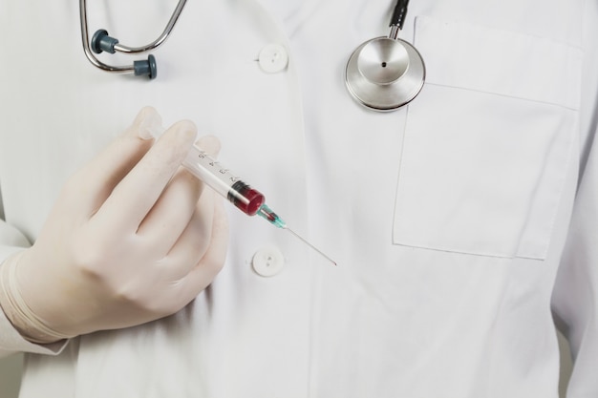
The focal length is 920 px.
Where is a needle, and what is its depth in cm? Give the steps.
Position in the image: (283, 225)
Edges: (260, 208), (335, 263)
Size in the image = √((335 − 260)² + (263 − 208)²) = 93 px
Physical size ≈ 5.0 cm
Depth = focal length × physical size / size in the image = 920 × 5.0 / 93 = 49.5 cm
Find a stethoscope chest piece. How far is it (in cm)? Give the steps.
Position in the image: (385, 73)
Edges: (345, 81), (424, 66)
Size in the image = √((424 − 345)² + (81 − 66)²) = 80 px
Physical size ≈ 4.4 cm
Depth = focal length × physical size / size in the image = 920 × 4.4 / 80 = 50.6 cm
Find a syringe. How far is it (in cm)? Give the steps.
Position in the image: (237, 190)
Edges: (187, 156), (334, 264)
Size in the image = √((334 − 187)² + (264 − 156)²) = 182 px
Physical size ≈ 9.6 cm
Depth = focal length × physical size / size in the image = 920 × 9.6 / 182 = 48.5 cm
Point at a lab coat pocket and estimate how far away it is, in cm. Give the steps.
Position in the image: (486, 141)
Edges: (465, 252), (507, 32)
Size in the image = √((507 − 465)² + (252 − 32)²) = 224 px
Physical size ≈ 12.8 cm
Depth = focal length × physical size / size in the image = 920 × 12.8 / 224 = 52.6 cm
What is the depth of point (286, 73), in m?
0.512
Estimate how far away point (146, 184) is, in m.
0.468
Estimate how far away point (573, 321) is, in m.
0.587
